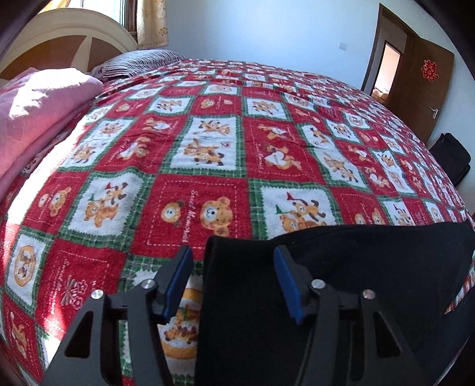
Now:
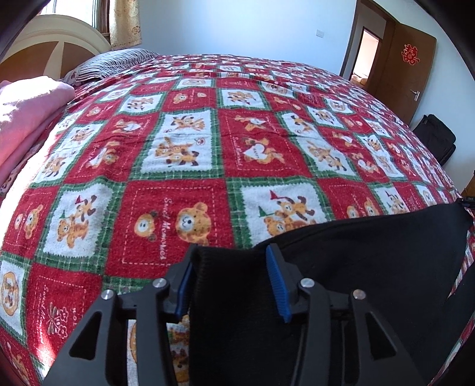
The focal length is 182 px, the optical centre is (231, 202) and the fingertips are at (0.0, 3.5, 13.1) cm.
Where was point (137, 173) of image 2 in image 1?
[166, 168]
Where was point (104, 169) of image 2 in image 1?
[136, 161]
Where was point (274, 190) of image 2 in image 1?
[290, 192]
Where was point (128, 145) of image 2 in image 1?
[158, 142]
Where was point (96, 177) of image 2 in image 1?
[128, 167]
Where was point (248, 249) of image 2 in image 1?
[263, 240]
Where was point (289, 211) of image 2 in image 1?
[303, 212]
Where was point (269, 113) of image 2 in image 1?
[290, 124]
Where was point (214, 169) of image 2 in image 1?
[238, 170]
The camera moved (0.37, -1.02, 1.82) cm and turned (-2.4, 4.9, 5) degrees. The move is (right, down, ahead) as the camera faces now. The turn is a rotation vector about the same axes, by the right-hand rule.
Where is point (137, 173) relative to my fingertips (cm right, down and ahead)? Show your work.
In image 1: (166, 168)
Lens distortion: too large to triangulate
Estimated depth ~ 16.2 cm
Right of the camera ~ -9.4 cm
Down from the camera ~ -2.9 cm
Offset = (right, down, depth) - fingertips = (-9.4, -2.9, 16.2) - (0.0, 3.5, 13.1) = (-9.4, -6.4, 3.1) cm
Between the fingers? no
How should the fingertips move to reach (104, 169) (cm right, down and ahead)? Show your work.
In image 1: (136, 161)
Lens distortion: too large to triangulate
Estimated depth ~ 16.1 cm
Right of the camera ~ -13.9 cm
Down from the camera ~ -3.6 cm
Offset = (right, down, depth) - fingertips = (-13.9, -3.6, 16.1) - (0.0, 3.5, 13.1) = (-13.9, -7.1, 3.0) cm
Between the fingers? no
